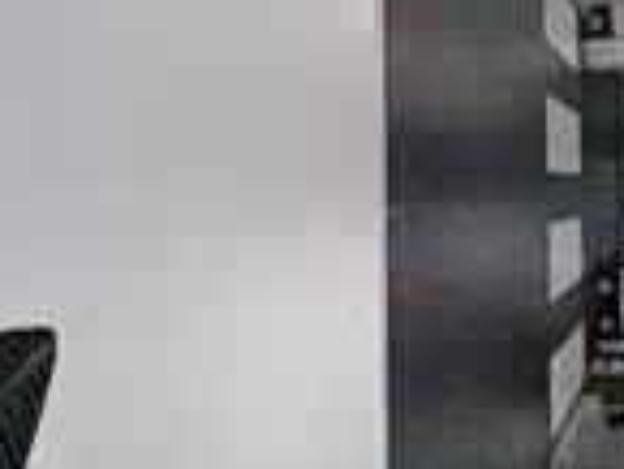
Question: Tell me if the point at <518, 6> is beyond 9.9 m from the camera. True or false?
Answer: false

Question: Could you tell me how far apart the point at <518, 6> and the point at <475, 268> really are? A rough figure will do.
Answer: 1.9 m

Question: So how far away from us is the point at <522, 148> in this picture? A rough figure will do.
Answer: 5.7 m

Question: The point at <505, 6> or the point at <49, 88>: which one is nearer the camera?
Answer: the point at <49, 88>

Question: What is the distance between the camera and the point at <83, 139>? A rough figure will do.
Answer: 0.3 m

